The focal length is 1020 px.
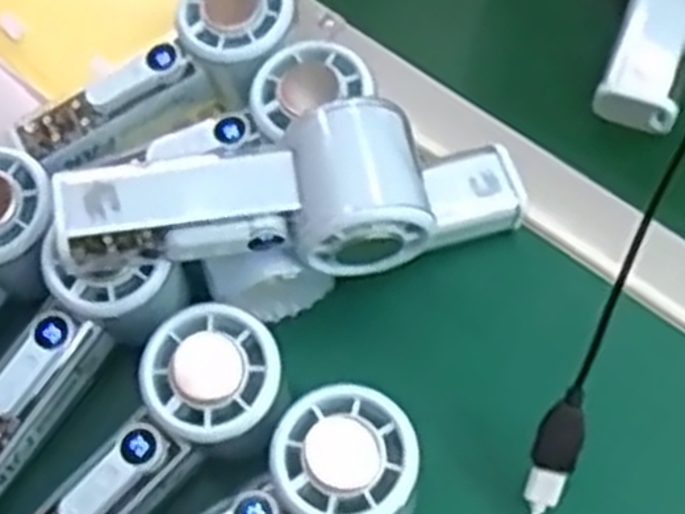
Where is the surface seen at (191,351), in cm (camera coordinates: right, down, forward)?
(-6.2, 3.9, 41.7)

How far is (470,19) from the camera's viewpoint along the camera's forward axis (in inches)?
36.79

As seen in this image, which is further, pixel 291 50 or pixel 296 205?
pixel 291 50

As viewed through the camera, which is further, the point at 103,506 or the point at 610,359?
the point at 610,359

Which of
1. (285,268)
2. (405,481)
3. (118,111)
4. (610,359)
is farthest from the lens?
(610,359)

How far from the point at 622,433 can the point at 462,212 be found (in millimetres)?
186

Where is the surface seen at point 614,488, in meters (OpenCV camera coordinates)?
(0.152, 0.130, 0.578)

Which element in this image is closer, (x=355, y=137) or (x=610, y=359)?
(x=355, y=137)

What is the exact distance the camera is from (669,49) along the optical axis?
0.53 meters

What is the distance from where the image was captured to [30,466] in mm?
452

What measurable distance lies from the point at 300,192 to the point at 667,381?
0.26 m

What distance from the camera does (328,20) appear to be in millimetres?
563

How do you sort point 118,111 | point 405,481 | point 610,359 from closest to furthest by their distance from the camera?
point 405,481 < point 118,111 < point 610,359

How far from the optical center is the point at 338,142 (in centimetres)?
41.7

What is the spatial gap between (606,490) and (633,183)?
339mm

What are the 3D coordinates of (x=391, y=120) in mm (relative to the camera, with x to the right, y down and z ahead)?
(20, -58, 432)

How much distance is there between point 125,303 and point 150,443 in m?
0.06

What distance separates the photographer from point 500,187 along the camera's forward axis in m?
0.48

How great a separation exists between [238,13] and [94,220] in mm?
141

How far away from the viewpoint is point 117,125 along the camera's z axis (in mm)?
497

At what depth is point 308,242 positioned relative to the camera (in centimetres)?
40.9

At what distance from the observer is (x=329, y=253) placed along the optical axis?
0.43 meters

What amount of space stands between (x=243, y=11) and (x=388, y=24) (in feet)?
1.67
